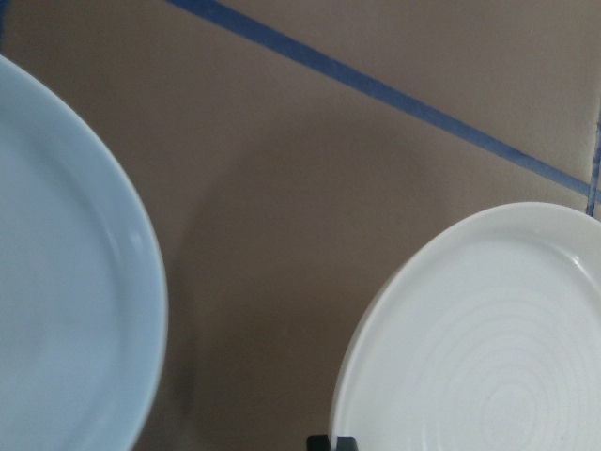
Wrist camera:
Of the two, the spot at pixel (10, 422) and the spot at pixel (322, 346), which one is farther back?
Of the spot at pixel (10, 422) and the spot at pixel (322, 346), the more distant from the viewpoint is the spot at pixel (322, 346).
Is the distance from the camera to the spot at pixel (20, 180) greater than the distance to the spot at pixel (238, 145)? Return a boolean.
False
Which lies at a shorter distance from the camera: the spot at pixel (597, 23) or the spot at pixel (407, 225)?
Looking at the spot at pixel (597, 23) and the spot at pixel (407, 225), what sits nearer the lens is the spot at pixel (407, 225).
How far away does the spot at pixel (340, 31) sit from the point where this was shot? Give it in millimeters.
From where the picture was taken, the spot at pixel (340, 31) is about 230 millimeters away.
How far does the spot at pixel (597, 23) sit from the spot at pixel (238, 145)? Give it in millimeters.
A straight line from the spot at pixel (238, 145) to the spot at pixel (597, 23) would be 331 millimeters long.
how far between the spot at pixel (407, 225) and the spot at pixel (20, 180)
Give it in millimeters.
From the spot at pixel (407, 225) to the spot at pixel (20, 180) it is 190 millimeters.
